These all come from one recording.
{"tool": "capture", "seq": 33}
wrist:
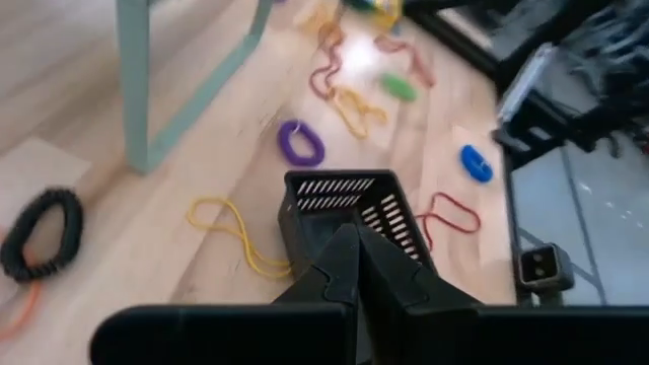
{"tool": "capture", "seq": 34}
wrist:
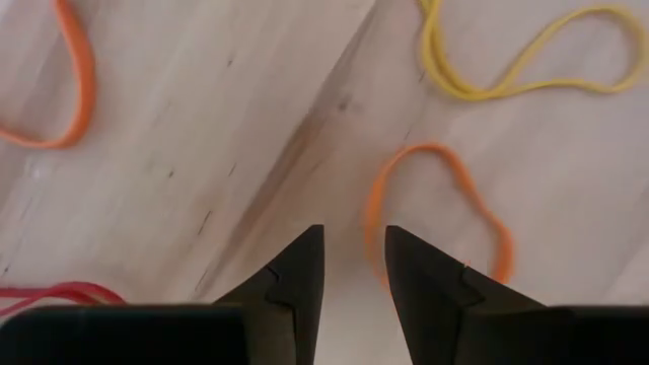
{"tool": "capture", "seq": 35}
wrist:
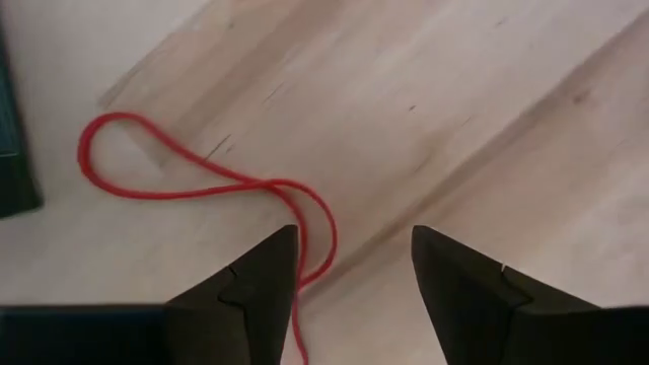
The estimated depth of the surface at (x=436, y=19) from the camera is 106mm.
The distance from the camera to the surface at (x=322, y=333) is 121mm.
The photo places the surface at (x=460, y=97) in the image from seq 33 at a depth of 549mm.
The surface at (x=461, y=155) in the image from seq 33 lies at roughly 461mm from the camera.
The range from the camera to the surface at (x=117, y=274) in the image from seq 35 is 111mm.
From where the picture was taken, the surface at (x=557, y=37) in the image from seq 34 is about 115mm away.
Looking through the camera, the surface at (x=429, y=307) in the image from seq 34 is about 70mm away.
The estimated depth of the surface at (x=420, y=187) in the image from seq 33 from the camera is 388mm.
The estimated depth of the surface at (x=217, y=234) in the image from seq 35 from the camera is 112mm.
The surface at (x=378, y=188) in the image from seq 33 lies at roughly 298mm from the camera.
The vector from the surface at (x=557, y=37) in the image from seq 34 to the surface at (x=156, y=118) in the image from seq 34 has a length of 141mm.
